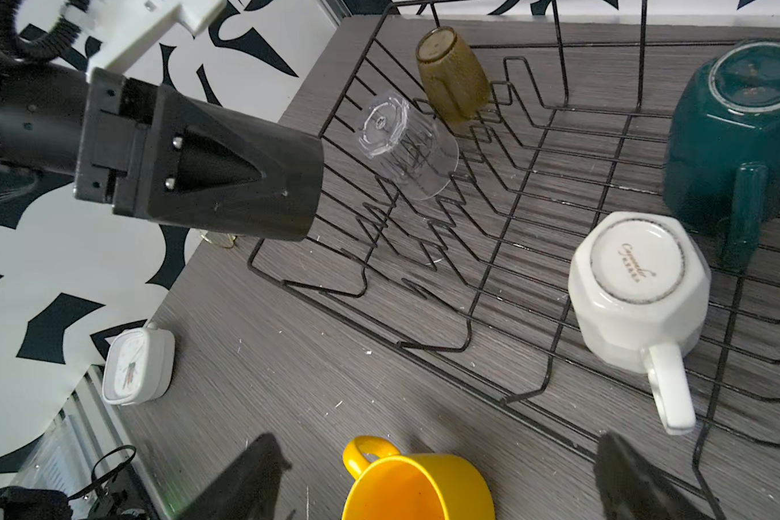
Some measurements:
As seen in the photo, from the gripper the yellow mug at (420, 511) is off to the left.
Left/right direction to push the dark-green mug at (753, 109) to the yellow mug at (420, 511): left.
the depth move for the yellow mug at (420, 511) to reach the dark-green mug at (753, 109), relative to the camera, is closer
The way the dark-green mug at (753, 109) must go, vertically in the frame, to land at the yellow mug at (420, 511) is down.
